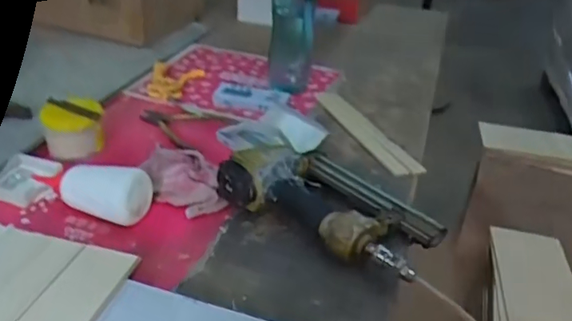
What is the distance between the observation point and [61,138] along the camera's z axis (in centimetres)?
69.0

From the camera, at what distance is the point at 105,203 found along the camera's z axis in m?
0.59

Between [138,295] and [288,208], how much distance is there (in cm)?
19.7

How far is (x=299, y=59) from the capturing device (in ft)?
3.22

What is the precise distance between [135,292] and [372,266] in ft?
0.77

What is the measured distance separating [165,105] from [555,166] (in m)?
0.65

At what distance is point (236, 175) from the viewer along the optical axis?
606 mm

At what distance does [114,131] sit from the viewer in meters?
0.77

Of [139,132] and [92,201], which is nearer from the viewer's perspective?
[92,201]

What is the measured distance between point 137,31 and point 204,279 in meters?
0.62

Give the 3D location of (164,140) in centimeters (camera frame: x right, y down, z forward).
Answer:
(-17.7, -3.0, 76.1)

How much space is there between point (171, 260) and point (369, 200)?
9.66 inches

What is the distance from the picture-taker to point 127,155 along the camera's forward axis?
0.73 meters

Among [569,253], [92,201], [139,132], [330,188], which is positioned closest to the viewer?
[92,201]

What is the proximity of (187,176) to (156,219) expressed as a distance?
0.215 ft

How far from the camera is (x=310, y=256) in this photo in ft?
1.84

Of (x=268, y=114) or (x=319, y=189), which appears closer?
(x=319, y=189)

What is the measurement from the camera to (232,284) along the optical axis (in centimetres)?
54.1

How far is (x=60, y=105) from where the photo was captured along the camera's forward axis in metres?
0.71

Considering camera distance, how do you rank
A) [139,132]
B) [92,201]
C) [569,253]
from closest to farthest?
[92,201]
[139,132]
[569,253]

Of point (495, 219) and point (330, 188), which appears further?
point (495, 219)

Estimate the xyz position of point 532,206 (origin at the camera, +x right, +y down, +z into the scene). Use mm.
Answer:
(420, 78, 894)

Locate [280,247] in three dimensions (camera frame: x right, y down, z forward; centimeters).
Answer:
(-0.6, 9.6, 58.0)
